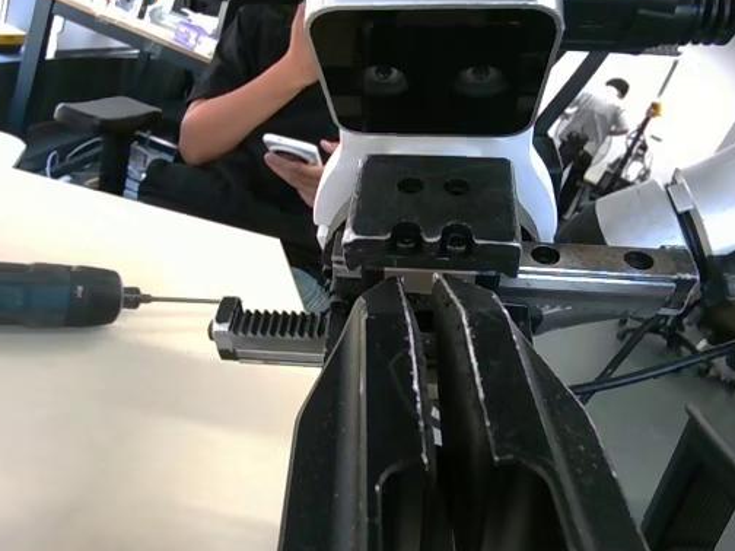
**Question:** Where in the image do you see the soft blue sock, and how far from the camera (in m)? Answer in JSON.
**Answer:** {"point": null, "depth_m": null}

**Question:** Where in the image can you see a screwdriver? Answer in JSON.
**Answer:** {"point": [16, 293]}

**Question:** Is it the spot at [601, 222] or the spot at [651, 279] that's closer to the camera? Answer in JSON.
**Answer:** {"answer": "spot at [651, 279]"}

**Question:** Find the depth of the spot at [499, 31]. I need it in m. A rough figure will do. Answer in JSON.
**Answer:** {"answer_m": 0.09}

